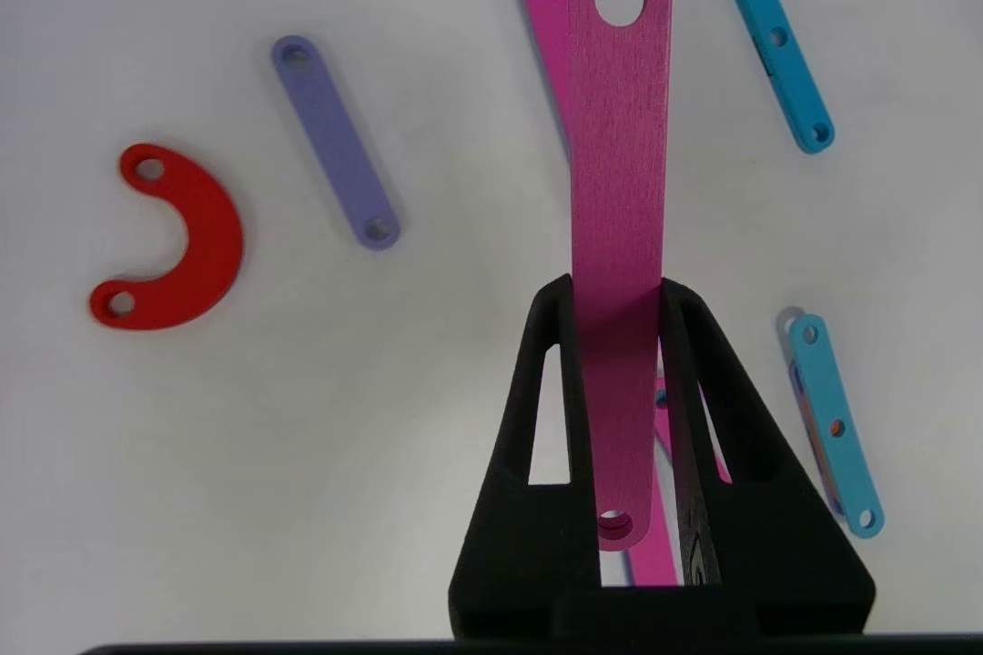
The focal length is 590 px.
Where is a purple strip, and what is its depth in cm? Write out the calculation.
Pixel: (335, 142)
Opposite edges: (286, 37), (386, 248)
Size in pixels = √((386 - 286)² + (248 - 37)²) = 233 px
True size ≈ 9.1 cm
Distance from the camera = focal length · true size / size in pixels = 590 · 9.1 / 233 = 23.0 cm
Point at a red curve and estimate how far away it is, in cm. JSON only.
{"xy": [217, 242], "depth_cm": 22.2}
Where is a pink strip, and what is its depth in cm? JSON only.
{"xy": [619, 183], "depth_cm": 11.7}
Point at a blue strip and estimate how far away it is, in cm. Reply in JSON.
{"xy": [834, 426], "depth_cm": 29.6}
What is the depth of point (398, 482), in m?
0.243
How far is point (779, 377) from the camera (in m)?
0.292
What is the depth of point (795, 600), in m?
0.066
